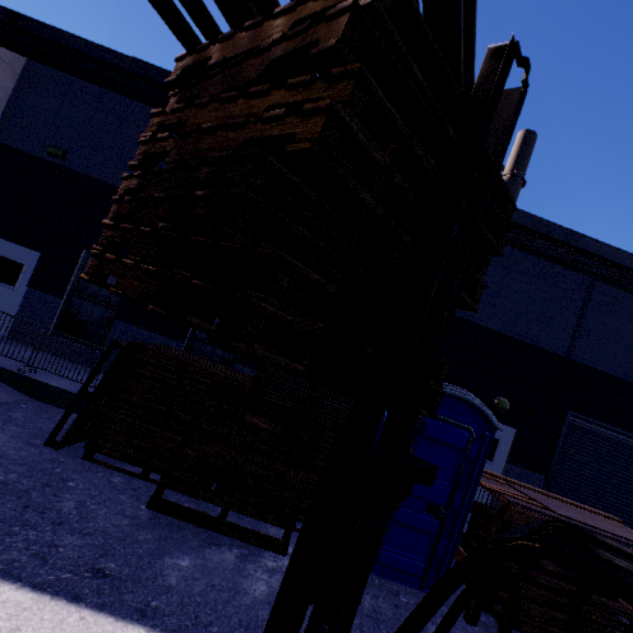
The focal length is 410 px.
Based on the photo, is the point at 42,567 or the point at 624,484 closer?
the point at 42,567

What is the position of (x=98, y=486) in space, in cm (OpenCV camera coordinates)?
(-294, 234, 558)

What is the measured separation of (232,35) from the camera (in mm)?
2607

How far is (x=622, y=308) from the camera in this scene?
11799 mm

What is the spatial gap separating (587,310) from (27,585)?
13.7m

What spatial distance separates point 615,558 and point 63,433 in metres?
7.92

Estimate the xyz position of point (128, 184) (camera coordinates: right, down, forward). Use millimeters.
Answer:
(-1380, -963, 3191)

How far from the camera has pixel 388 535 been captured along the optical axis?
18.6ft

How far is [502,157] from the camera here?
8.18 feet

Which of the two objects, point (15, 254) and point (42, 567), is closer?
point (42, 567)

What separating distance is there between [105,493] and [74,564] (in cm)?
170

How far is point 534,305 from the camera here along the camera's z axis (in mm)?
11788

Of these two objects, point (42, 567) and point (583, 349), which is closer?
point (42, 567)

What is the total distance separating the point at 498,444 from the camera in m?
11.3

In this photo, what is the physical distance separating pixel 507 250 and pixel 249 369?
27.2 ft

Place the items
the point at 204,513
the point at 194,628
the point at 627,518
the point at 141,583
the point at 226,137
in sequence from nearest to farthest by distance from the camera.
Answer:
the point at 226,137, the point at 194,628, the point at 141,583, the point at 204,513, the point at 627,518

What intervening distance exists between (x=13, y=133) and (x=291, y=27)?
44.3 ft

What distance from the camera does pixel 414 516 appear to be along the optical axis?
223 inches

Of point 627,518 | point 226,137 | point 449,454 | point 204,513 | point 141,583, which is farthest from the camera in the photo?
point 627,518

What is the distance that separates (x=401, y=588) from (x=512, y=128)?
231 inches

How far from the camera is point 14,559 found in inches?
144

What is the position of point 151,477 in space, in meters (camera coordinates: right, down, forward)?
(-2.60, 2.58, 6.47)

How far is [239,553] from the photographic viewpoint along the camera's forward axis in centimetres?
504
